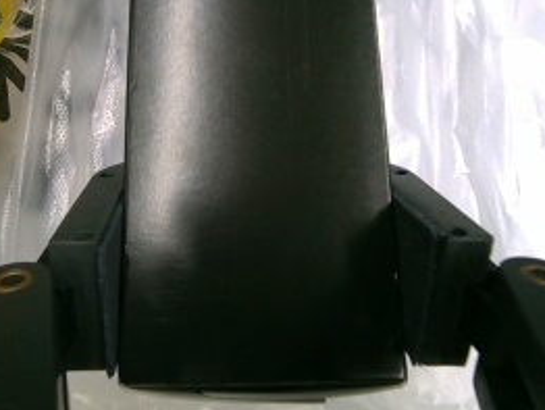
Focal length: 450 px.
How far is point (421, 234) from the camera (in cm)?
7.3
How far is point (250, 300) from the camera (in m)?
0.08
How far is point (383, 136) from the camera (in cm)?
8.6
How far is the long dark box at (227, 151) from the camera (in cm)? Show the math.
Actual size: about 4.9 cm
Edge pixels: (127, 151), (385, 151)
Size in the image = 385 - 127 = 258 px
Distance from the camera = focal length * actual size / size in the image = 450 * 4.9 / 258 = 8.5 cm
